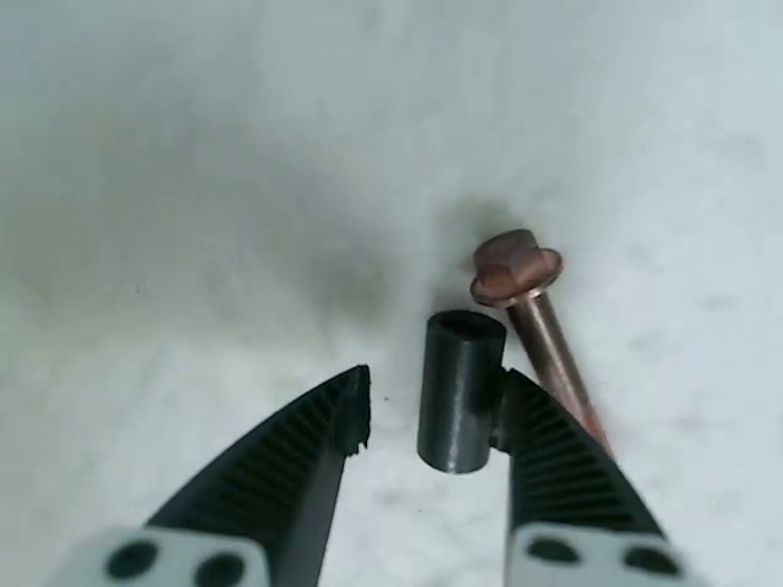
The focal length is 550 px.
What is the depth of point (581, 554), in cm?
7.5
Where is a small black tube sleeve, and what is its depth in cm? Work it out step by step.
Location: (461, 390)
Edges: (455, 474), (469, 310)
Span in the image = sqrt((469 - 455)**2 + (474 - 310)**2) = 165 px
Physical span ~ 3.7 cm
Depth = focal length * physical span / span in the image = 550 * 3.7 / 165 = 12.3 cm
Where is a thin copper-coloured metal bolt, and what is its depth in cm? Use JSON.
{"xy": [541, 321], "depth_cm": 12.4}
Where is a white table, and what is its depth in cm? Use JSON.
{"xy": [184, 146], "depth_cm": 11.7}
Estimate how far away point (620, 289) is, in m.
0.134
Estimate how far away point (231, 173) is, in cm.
11.9
